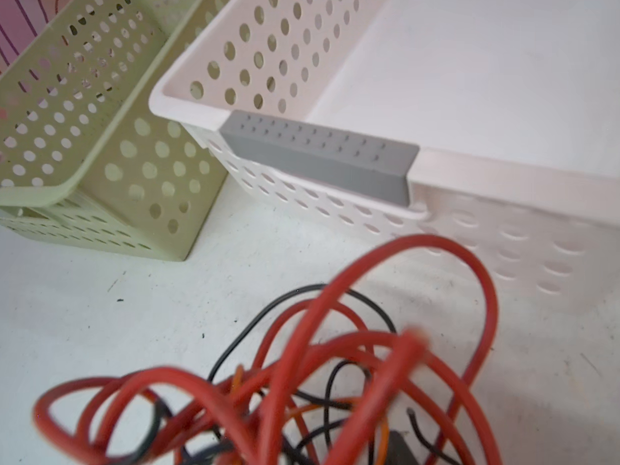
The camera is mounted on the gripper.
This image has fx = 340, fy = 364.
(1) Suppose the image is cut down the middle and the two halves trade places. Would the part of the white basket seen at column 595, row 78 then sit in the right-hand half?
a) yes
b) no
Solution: b
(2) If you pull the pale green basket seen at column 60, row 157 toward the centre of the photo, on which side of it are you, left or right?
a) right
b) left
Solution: a
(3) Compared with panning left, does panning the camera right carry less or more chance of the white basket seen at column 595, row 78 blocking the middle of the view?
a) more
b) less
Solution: a
